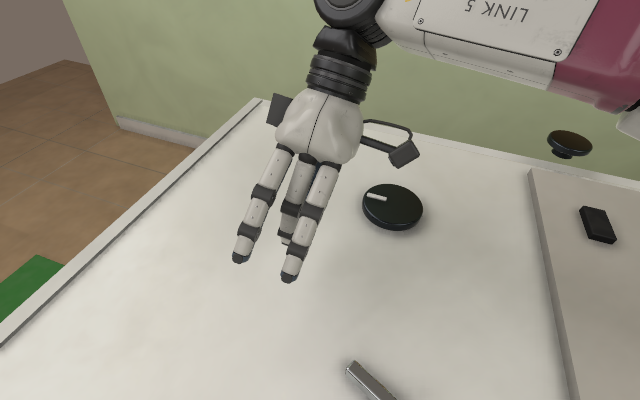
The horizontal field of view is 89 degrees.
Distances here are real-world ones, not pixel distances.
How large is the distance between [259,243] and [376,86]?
3.913 feet

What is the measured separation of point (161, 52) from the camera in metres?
1.698

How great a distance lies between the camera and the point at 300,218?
279 millimetres

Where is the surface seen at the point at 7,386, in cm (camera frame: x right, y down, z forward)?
(-28.7, 17.1, 29.8)

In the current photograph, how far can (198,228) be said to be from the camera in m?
0.445

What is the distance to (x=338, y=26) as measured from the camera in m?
0.271

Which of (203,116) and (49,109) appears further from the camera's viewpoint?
(49,109)

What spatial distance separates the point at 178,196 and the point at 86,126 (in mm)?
2227

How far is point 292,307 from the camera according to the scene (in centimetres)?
36.8

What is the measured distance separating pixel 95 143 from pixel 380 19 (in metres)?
2.327

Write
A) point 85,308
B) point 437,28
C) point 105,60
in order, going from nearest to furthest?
point 437,28 < point 85,308 < point 105,60

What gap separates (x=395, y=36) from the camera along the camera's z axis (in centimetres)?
25.7

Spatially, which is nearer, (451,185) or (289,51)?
(451,185)

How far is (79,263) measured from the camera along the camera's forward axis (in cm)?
39.0

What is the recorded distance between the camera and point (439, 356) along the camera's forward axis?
336 mm

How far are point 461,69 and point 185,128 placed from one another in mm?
1570

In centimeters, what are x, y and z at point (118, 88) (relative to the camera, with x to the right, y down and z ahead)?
(-122.8, -67.9, 197.4)

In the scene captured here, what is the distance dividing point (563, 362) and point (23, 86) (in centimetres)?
356.0

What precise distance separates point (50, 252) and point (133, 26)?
116.5 centimetres

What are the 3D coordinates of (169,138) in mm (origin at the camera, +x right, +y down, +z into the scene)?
(-967, -395, 2083)

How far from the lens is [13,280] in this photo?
1324 millimetres

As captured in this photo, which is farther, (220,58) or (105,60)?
(105,60)

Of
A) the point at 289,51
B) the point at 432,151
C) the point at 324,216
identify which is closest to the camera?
the point at 324,216
